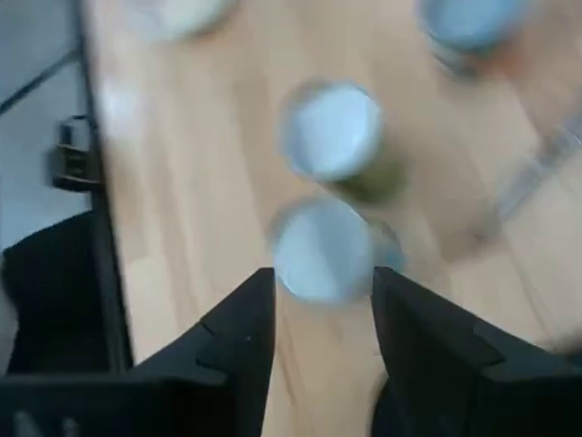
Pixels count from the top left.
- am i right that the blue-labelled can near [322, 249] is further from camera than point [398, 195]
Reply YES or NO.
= NO
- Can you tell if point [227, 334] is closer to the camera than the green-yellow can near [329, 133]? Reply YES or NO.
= YES
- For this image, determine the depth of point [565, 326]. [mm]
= 268
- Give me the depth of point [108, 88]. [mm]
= 522
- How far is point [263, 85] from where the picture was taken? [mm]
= 411
